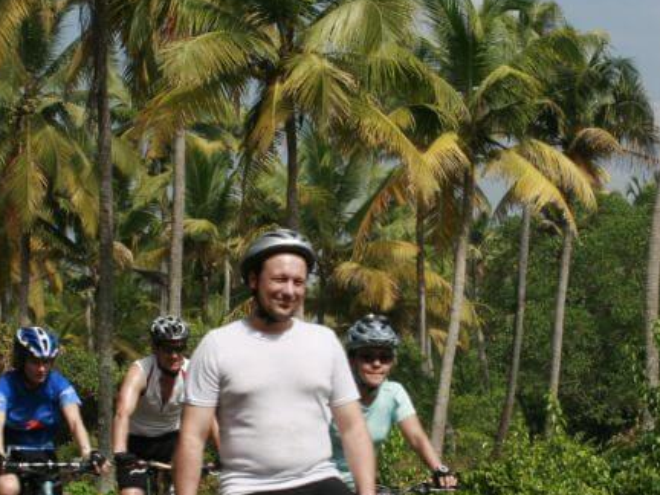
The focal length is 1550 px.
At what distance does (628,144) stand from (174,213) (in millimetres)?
19689

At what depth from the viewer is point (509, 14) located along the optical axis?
38.4 meters

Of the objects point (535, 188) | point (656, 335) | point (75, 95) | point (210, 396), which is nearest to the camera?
point (210, 396)

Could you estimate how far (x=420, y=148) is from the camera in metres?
31.7

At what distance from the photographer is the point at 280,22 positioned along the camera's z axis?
2422 centimetres

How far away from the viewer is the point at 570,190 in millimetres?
39831

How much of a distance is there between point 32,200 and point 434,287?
18.3 m

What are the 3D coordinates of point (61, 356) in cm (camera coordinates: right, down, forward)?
(-682, 279, 3953)

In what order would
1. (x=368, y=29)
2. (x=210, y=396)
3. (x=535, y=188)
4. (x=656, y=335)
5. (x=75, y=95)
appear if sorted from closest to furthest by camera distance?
(x=210, y=396) < (x=656, y=335) < (x=368, y=29) < (x=535, y=188) < (x=75, y=95)

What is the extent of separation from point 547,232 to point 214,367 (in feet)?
169

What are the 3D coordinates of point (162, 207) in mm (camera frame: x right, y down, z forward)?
(-5296, -1274, 49326)

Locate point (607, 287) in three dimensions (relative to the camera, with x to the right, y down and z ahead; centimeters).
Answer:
(937, 137, 5212)

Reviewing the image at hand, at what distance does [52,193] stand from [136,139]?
13403mm

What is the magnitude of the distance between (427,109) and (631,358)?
17013 millimetres

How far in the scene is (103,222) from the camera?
25.7 meters

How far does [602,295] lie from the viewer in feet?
172

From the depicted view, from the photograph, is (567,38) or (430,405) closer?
(567,38)

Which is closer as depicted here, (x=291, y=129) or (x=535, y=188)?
(x=291, y=129)

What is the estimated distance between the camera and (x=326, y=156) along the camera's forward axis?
1751 inches

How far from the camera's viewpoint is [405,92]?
1038 inches

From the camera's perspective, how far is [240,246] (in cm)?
4395

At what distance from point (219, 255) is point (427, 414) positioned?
8.01 metres
